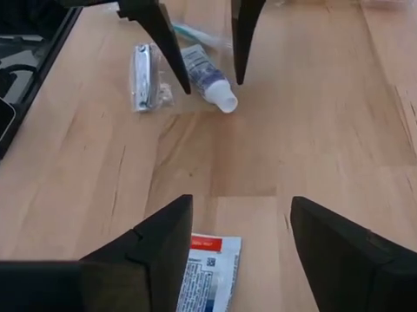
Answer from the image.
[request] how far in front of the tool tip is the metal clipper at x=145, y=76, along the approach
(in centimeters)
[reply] Estimated 18 cm.
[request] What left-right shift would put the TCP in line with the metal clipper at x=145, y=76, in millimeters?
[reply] It's 81 mm left.
